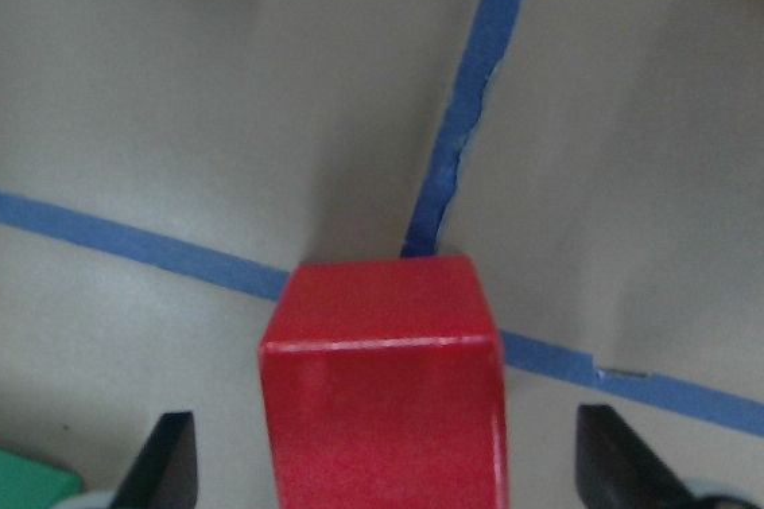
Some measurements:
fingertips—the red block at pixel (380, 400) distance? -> I estimate 1.5 in.
